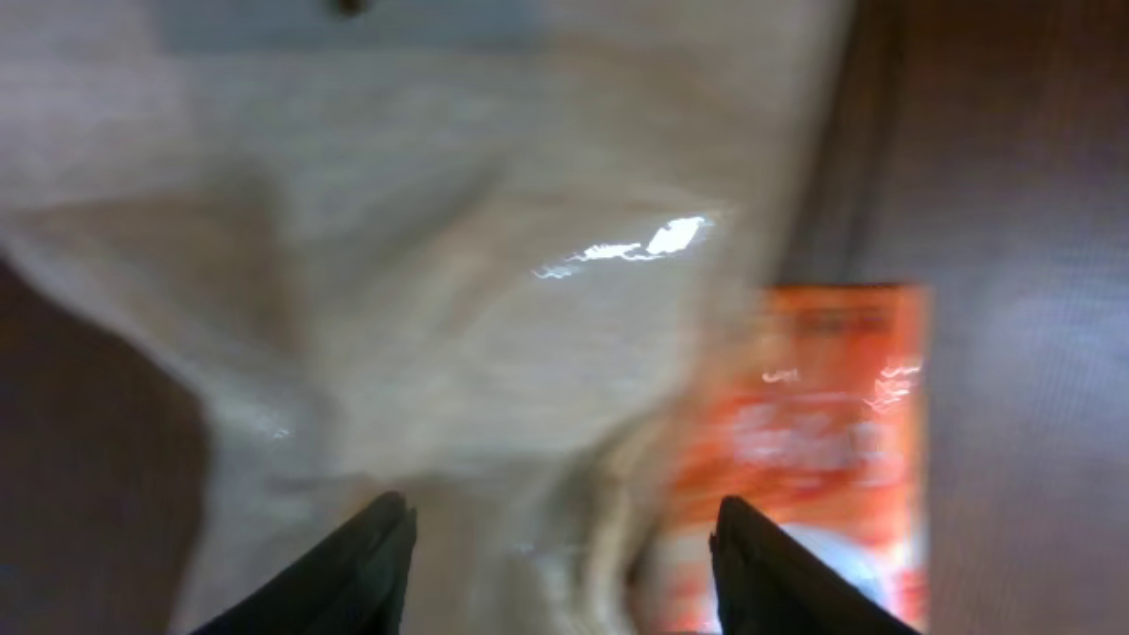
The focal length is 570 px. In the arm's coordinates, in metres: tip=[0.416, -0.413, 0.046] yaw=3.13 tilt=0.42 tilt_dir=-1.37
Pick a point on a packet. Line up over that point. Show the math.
Packet: at (805, 443)
Spot straight below the gripper: (577, 452)
Offset right in the picture: about 0.047 m
Offset up in the picture: about 0.010 m
Picture right, in the arm's axes = (cos(yaw), sin(yaw)) = (cos(3.13), sin(3.13)) = (-1.000, 0.012)
Picture up, in the arm's axes = (-sin(yaw), cos(yaw)) = (-0.012, -1.000)
Move = offset right * picture right + offset up * picture up = 0.047 * (-1.000, 0.012) + 0.010 * (-0.012, -1.000) = (-0.047, -0.009) m
Target = tip + move = (0.416, -0.413) + (-0.047, -0.009) = (0.369, -0.422) m
Distance to move = sqrt((-0.047)^2 + (-0.009)^2) = 0.048 m
Lined up before moving (within 0.02 m)? 0.048 >= 0.02, so no
